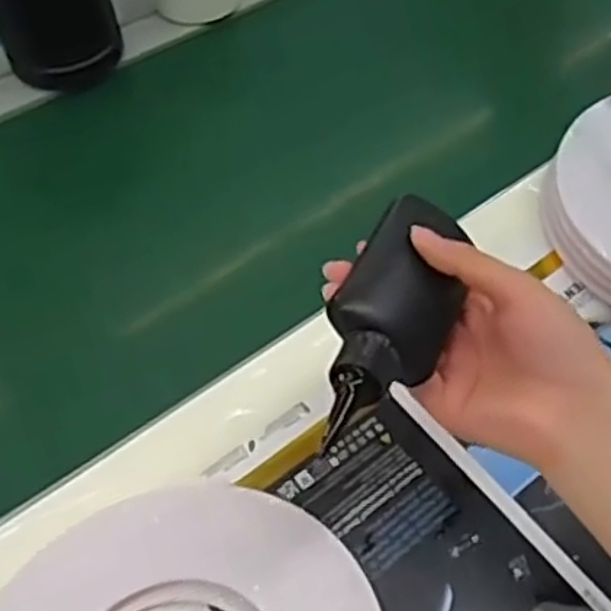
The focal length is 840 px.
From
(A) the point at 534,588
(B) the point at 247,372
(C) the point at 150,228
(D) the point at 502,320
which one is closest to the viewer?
(D) the point at 502,320

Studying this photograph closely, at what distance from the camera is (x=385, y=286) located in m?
0.375

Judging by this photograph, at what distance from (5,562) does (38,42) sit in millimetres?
377

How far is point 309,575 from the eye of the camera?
42.2 centimetres

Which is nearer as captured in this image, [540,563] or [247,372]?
[540,563]

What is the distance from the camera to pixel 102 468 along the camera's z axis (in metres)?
0.496

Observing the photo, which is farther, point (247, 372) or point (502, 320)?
point (247, 372)

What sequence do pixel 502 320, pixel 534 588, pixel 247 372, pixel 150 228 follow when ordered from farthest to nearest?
pixel 150 228 → pixel 247 372 → pixel 534 588 → pixel 502 320

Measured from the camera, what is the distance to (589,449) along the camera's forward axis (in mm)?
357

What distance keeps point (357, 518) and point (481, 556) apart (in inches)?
2.66

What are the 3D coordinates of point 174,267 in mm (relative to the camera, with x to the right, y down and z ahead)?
(-166, -52, 1144)

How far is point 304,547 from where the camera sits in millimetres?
431

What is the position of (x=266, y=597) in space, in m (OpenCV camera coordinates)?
(-0.016, 0.138, 0.423)

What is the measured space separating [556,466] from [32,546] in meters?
0.270

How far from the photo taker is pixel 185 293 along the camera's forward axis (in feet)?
3.831

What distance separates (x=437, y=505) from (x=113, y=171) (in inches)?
27.17

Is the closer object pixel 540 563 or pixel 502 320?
pixel 502 320

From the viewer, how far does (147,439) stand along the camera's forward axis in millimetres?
507

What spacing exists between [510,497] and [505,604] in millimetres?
55

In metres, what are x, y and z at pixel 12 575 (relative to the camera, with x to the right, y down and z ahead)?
(-0.141, 0.131, 0.455)

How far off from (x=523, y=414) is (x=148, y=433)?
0.756 ft

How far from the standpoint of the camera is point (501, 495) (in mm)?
456

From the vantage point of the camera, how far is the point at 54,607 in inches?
17.51
